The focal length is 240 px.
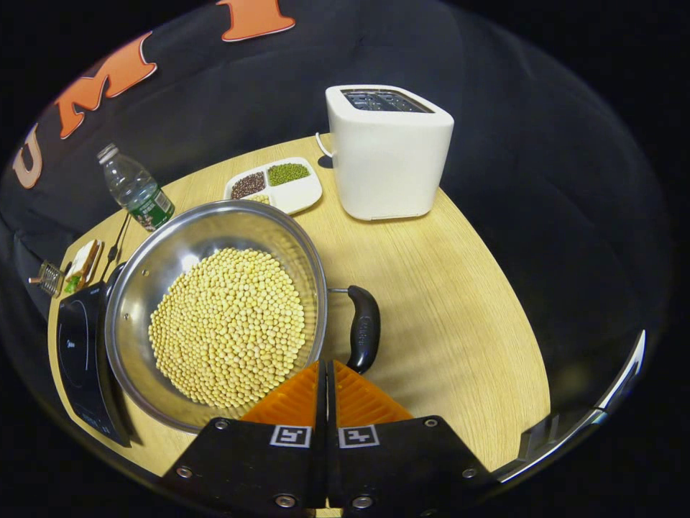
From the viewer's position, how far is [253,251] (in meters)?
0.254

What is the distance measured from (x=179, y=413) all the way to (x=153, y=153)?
651 millimetres

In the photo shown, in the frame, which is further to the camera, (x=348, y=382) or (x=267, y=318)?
(x=267, y=318)

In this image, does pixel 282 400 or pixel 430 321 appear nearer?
pixel 282 400

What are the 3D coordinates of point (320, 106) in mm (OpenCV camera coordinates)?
(-46, -402, 423)

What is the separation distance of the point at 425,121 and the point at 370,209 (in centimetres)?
13.0

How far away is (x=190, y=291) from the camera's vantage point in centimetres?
23.0

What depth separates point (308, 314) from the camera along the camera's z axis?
0.200 meters

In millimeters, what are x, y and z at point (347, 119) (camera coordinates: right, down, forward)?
(5, -137, 165)

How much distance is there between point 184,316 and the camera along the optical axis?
0.213 metres

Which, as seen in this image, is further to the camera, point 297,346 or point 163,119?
point 163,119

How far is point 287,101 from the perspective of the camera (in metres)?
0.397

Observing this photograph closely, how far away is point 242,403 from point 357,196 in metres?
0.267

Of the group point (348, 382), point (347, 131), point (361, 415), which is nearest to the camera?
point (361, 415)

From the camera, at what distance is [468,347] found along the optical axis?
0.620 feet

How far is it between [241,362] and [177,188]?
46.8 centimetres

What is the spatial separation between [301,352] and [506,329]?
21.4 cm

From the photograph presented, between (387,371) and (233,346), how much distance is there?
152mm

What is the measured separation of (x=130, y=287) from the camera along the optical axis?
7.52 inches

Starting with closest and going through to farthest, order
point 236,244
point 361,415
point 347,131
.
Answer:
point 361,415, point 347,131, point 236,244

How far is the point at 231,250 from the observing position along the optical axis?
0.257 meters

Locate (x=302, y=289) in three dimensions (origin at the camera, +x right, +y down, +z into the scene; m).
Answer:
(-0.040, 0.033, 0.217)

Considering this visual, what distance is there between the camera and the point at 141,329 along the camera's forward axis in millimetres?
190
